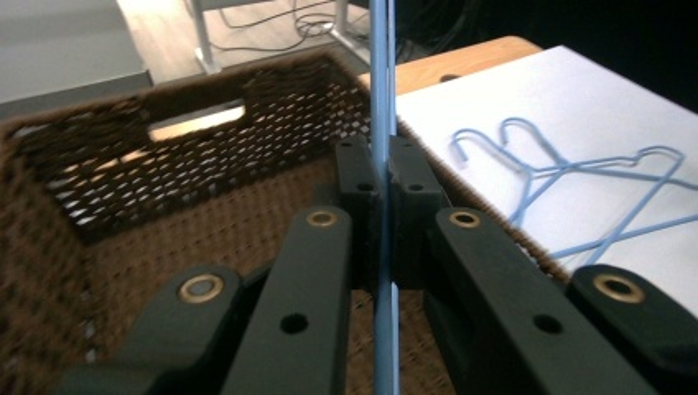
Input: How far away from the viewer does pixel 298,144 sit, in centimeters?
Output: 39.3 cm
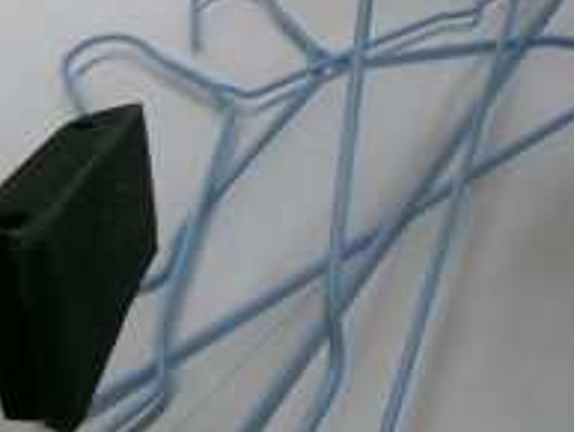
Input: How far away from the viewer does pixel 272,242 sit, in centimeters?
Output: 28.9 cm
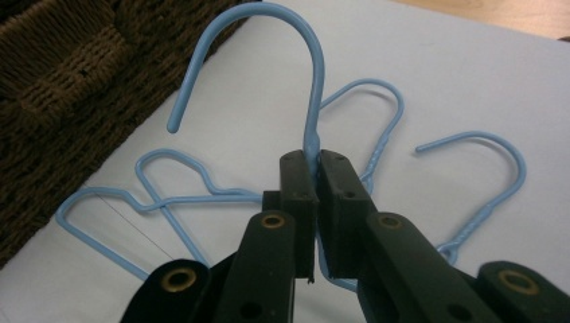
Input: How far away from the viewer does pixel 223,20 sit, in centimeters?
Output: 13.3 cm
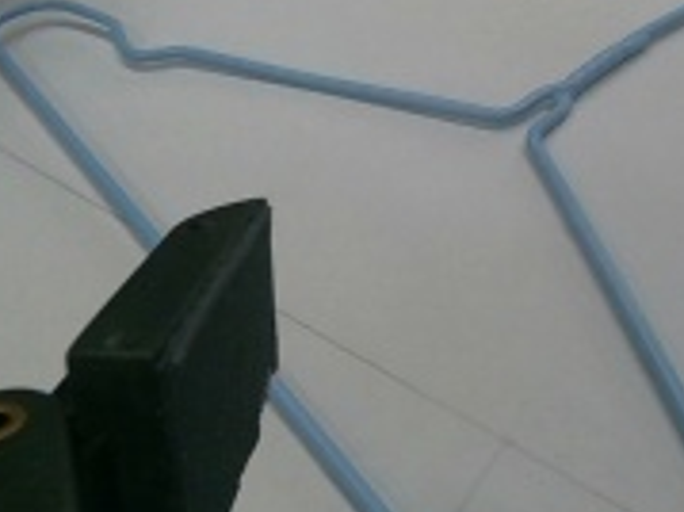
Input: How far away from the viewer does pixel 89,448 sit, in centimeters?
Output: 7.3 cm
